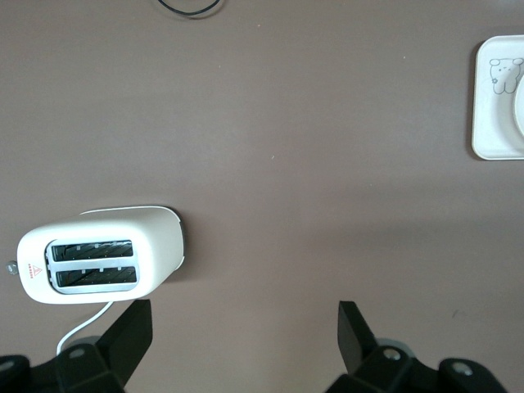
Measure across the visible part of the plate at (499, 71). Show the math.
Real span ≈ 21.8 cm
Edge pixels: (497, 37), (497, 159)
Apparent span = 159 − 37 = 122 px
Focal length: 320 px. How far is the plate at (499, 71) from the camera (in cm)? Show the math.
Depth = focal length × real span ÷ apparent span = 320 × 21.8 ÷ 122 = 57.2 cm
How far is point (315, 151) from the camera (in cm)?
61.0
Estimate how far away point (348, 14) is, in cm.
57.9
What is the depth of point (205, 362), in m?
0.668
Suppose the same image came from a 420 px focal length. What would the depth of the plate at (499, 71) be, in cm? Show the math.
Depth = focal length × real span ÷ apparent span = 420 × 21.8 ÷ 122 = 75.0 cm
